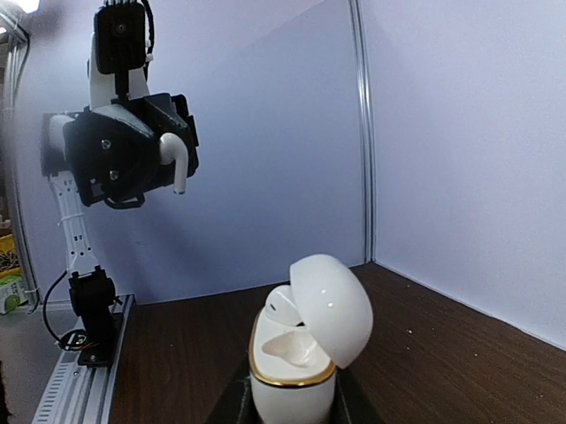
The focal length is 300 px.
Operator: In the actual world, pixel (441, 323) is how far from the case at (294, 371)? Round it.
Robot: 58 cm.
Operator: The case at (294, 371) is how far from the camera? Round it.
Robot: 6 cm.
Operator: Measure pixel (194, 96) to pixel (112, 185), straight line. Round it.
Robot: 60 cm.
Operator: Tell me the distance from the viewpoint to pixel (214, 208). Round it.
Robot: 76 cm.
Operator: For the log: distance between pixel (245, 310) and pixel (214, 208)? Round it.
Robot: 28 cm.
